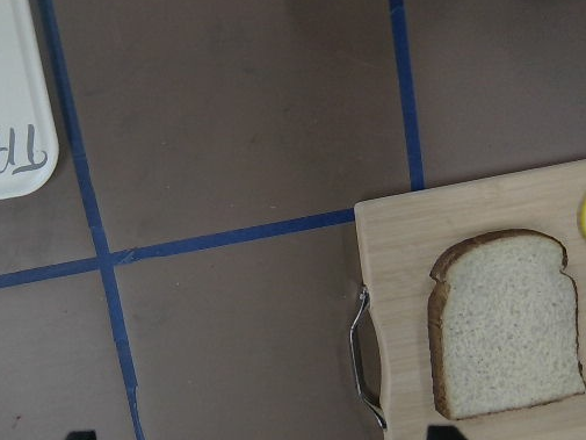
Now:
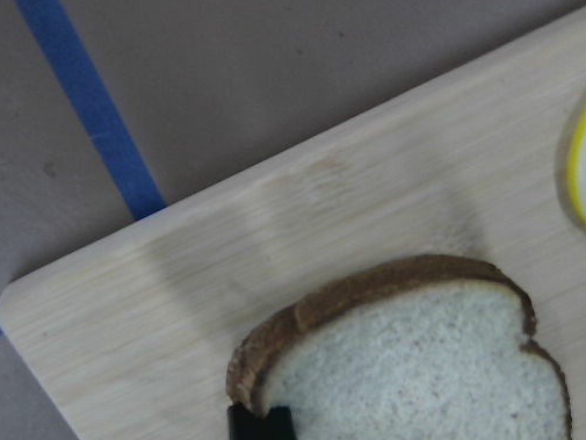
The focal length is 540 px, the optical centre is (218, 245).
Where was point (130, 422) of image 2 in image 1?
[390, 268]
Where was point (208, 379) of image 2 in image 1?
[426, 258]
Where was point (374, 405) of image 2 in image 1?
[499, 283]
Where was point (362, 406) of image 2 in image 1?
[494, 282]
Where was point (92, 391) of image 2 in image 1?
[382, 250]
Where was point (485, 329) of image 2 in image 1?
[542, 261]
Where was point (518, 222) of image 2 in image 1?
[560, 228]
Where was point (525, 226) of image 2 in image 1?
[562, 231]
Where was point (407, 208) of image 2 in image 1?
[520, 210]
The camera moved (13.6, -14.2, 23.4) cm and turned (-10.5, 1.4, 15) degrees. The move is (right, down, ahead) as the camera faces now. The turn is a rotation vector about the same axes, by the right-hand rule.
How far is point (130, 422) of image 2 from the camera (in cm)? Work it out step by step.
Same point in image 1: (390, 268)
Lens distortion: small
Without the rotation = (390, 268) rotated by (10.5, -1.4, -15) degrees = (365, 126)
Parallax in y = 126 - 422 = -296 px
Pixels from centre = 126 - 245 = -119 px
Depth = (focal length × move down - pixels from centre × move ahead) / parallax = (540 × (-14.2) - (-119) × 23.4) / (-296) = (-7668 - (-2784.6)) / (-296) = -4883.4 / (-296) = 16.5 cm
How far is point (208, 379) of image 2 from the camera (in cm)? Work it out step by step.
Same point in image 1: (426, 258)
Lens distortion: small
Without the rotation = (426, 258) rotated by (10.5, -1.4, -15) degrees = (399, 106)
Parallax in y = 106 - 379 = -273 px
Pixels from centre = 106 - 245 = -139 px
Depth = (focal length × move down - pixels from centre × move ahead) / parallax = (540 × (-14.2) - (-139) × 23.4) / (-273) = (-7668 - (-3252.6)) / (-273) = -4415.4 / (-273) = 16.2 cm
